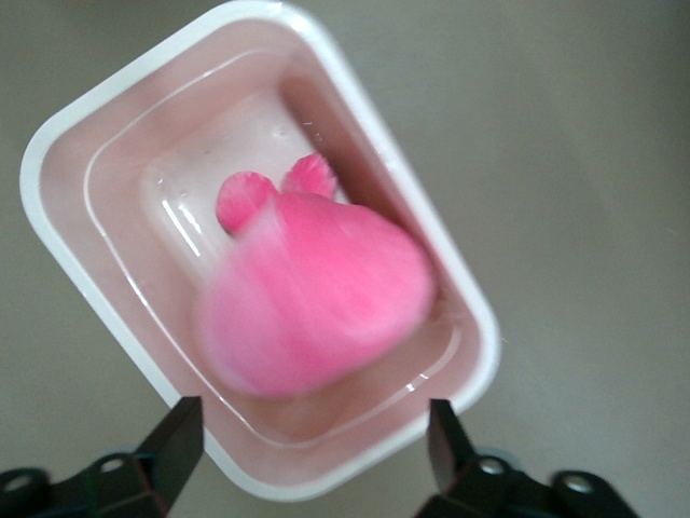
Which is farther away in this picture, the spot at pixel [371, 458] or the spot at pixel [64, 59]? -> the spot at pixel [64, 59]
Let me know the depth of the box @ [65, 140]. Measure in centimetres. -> 29.0 cm
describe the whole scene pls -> A rectangular plastic tub with a white rim and a pinkish interior sits at an angle on a plain grey-green surface. Inside it is a soft-looking bright pink item with two ear-like bumps. Two black gripper fingers reach in from the bottom corners.
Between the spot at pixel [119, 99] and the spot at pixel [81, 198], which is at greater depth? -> the spot at pixel [81, 198]
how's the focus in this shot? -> Soft and blurry.
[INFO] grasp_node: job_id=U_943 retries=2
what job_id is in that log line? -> The job_id is U_943.
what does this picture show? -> A fuzzy pink object with two small rounded bumps sits in a shallow plastic container, with black gripper fingers at the bottom of the frame.
